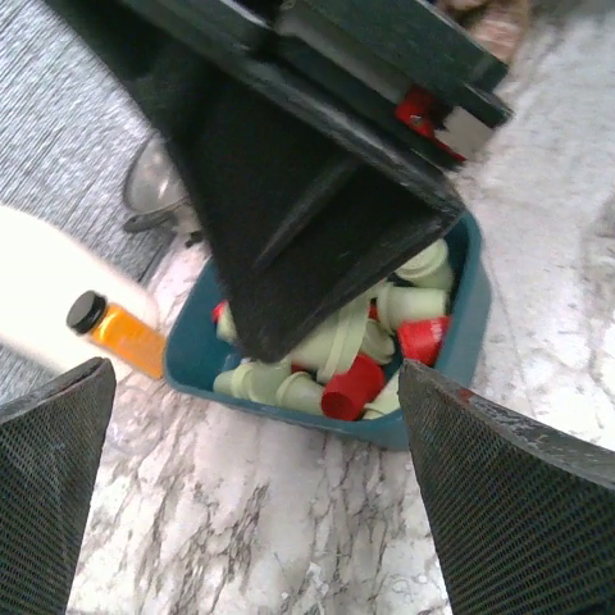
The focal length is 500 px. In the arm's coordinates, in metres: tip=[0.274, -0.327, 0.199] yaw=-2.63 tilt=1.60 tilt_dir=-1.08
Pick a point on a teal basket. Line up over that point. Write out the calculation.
Teal basket: pixel (199, 355)
Spot straight below the gripper: (462, 539)
Error right in the picture ~ -0.172 m
Error up in the picture ~ 0.174 m
Picture right, in the arm's axes = (cos(yaw), sin(yaw)) = (cos(-2.63), sin(-2.63)) = (-0.872, -0.490)
Picture up, in the arm's axes = (-sin(yaw), cos(yaw)) = (0.490, -0.872)
Move = error right * picture right + error up * picture up = -0.172 * (-0.872, -0.490) + 0.174 * (0.490, -0.872) = (0.235, -0.067) m
New position = tip + move = (0.274, -0.327) + (0.235, -0.067) = (0.509, -0.394) m
Distance to move = sqrt(0.235**2 + (-0.067)**2) = 0.244 m
Lined up before the move (within 0.02 m)? 0.244 >= 0.02, so no
